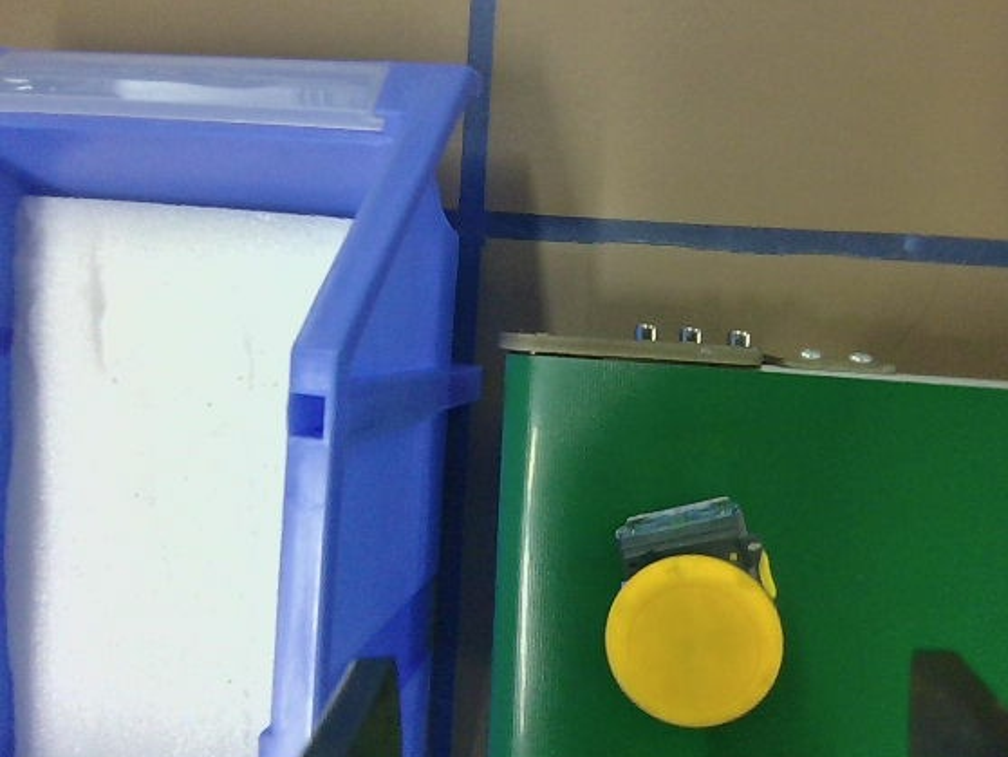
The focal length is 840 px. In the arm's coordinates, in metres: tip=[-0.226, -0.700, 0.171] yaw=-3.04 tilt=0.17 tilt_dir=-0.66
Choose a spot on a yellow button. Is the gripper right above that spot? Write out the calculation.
Yellow button: at (692, 624)
Going straight down, the gripper lands at: (661, 591)
Error right in the picture ≈ 0.008 m
Error up in the picture ≈ -0.009 m
Picture right, in the arm's axes = (cos(yaw), sin(yaw)) = (cos(-3.04), sin(-3.04)) = (-0.995, -0.101)
Picture up, in the arm's axes = (-sin(yaw), cos(yaw)) = (0.101, -0.995)
Move = error right × picture right + error up × picture up = 0.008 × (-0.995, -0.101) + (-0.009) × (0.101, -0.995) = (-0.009, 0.008) m
New position = tip + move = (-0.226, -0.700) + (-0.009, 0.008) = (-0.235, -0.692) m
Length of the move = √((-0.009)² + 0.008²) = 0.012 m
Lined up (within 0.02 m)? 0.012 < 0.02, so yes
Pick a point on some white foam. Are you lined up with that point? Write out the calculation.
White foam: at (163, 313)
Going straight down, the gripper lands at: (661, 591)
Error right in the picture ≈ -0.188 m
Error up in the picture ≈ 0.085 m
Picture right, in the arm's axes = (cos(yaw), sin(yaw)) = (cos(-3.04), sin(-3.04)) = (-0.995, -0.101)
Picture up, in the arm's axes = (-sin(yaw), cos(yaw)) = (0.101, -0.995)
Move = error right × picture right + error up × picture up = -0.188 × (-0.995, -0.101) + 0.085 × (0.101, -0.995) = (0.196, -0.066) m
New position = tip + move = (-0.226, -0.700) + (0.196, -0.066) = (-0.030, -0.766) m
Length of the move = √(0.196² + (-0.066)²) = 0.207 m
Lined up (within 0.02 m)? 0.207 ≥ 0.02, so no
